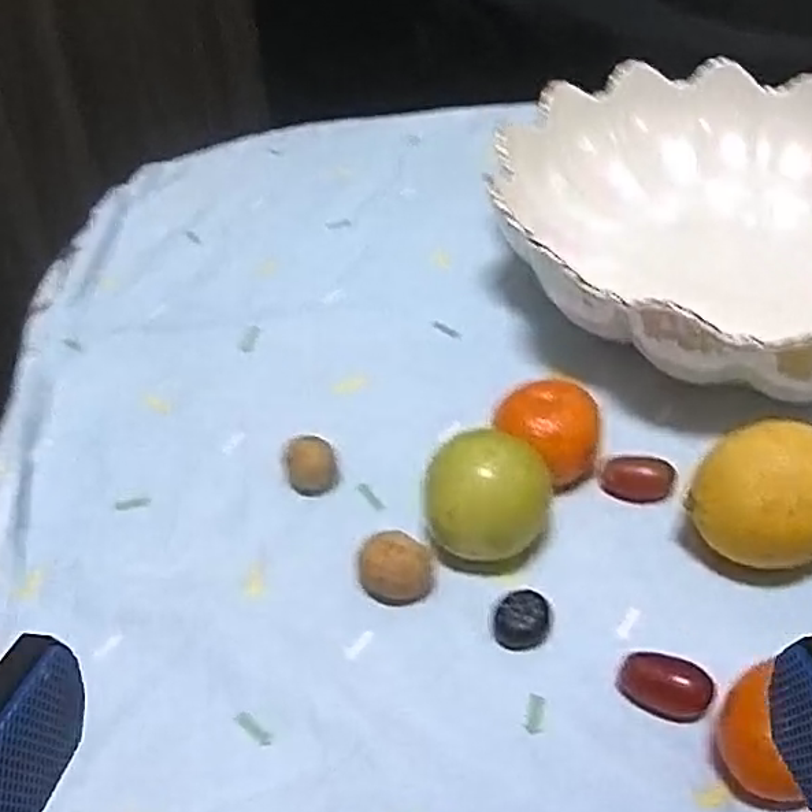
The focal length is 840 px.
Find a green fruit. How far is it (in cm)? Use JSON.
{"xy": [485, 495], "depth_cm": 29.3}
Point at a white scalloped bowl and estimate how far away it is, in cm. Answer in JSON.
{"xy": [781, 240], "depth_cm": 45.0}
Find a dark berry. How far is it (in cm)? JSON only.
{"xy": [522, 618], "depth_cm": 28.4}
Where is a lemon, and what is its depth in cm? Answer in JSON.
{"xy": [774, 495], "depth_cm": 27.4}
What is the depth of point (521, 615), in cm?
28.5
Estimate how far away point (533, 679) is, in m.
0.276
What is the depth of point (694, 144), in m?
0.495
